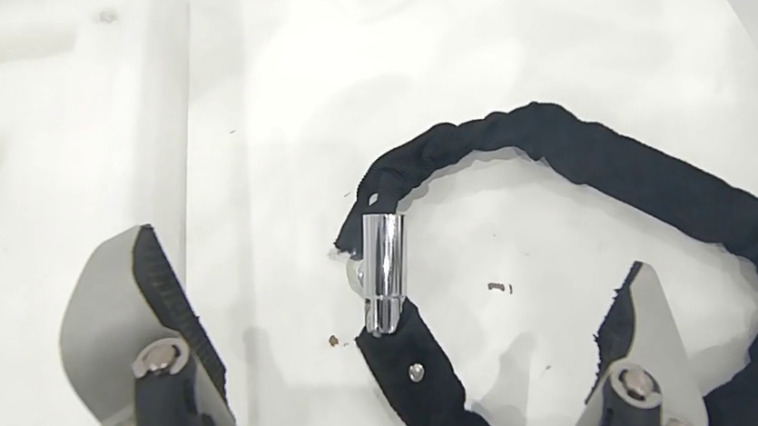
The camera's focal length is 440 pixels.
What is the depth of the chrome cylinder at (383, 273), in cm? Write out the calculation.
Actual size ≈ 4.9 cm
Edges: (383, 213), (383, 333)
Size in the image = 333 - 213 = 120 px
Distance = focal length * actual size / size in the image = 440 * 4.9 / 120 = 18.0 cm
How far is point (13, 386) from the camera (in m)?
0.16
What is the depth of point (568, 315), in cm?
20.5
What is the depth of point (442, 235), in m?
0.22
